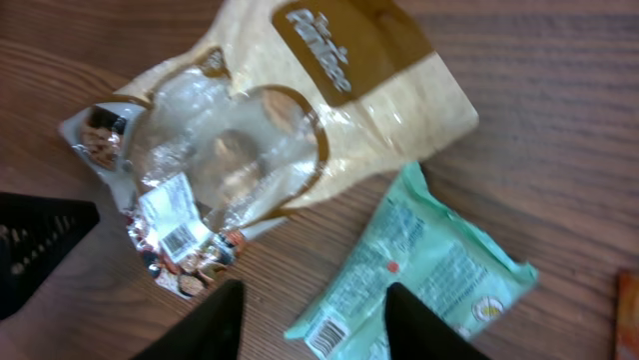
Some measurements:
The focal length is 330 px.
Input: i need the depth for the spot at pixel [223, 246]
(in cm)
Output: 20.5 cm
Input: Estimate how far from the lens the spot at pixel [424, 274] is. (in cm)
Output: 15.5 cm
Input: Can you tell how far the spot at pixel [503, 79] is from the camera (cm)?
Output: 16.5 cm
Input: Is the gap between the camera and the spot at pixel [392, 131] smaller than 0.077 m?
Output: no
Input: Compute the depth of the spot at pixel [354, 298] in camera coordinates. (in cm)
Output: 17.2 cm
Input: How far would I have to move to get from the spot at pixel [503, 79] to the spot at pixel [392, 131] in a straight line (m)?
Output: 0.061 m
